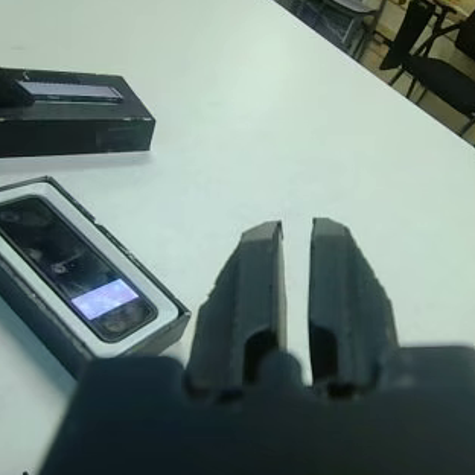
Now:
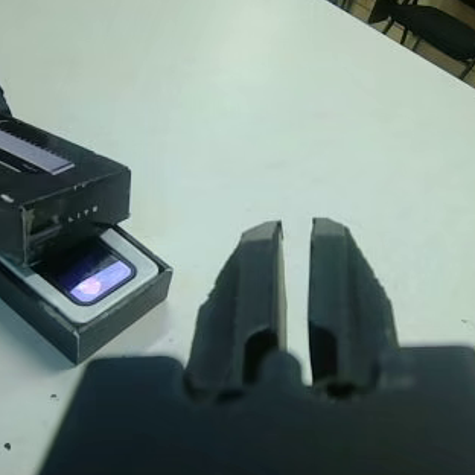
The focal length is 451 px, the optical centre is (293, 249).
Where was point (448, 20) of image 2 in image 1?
[456, 74]
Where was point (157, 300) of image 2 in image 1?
[174, 340]
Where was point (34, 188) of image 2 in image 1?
moved
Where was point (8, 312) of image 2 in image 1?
[34, 341]
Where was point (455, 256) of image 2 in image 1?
[451, 317]
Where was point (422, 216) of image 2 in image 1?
[422, 275]
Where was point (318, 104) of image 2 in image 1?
[332, 156]
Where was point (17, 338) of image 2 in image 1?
[41, 367]
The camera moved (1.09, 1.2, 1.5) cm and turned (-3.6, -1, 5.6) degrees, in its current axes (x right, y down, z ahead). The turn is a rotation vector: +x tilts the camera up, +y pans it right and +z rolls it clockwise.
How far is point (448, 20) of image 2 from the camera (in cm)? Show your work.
In image 1: (456, 74)
Lens distortion: small
With the camera's turn undone = (456, 74) rotated by (3.6, 1, -5.6) degrees = (450, 23)
Shift in y = 23 - 20 = 3 px, too small to triangulate
Estimated depth ~ 222.6 cm
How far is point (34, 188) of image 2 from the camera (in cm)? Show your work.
In image 1: it moved, so can't triangulate
Estimated depth ~ 16.0 cm
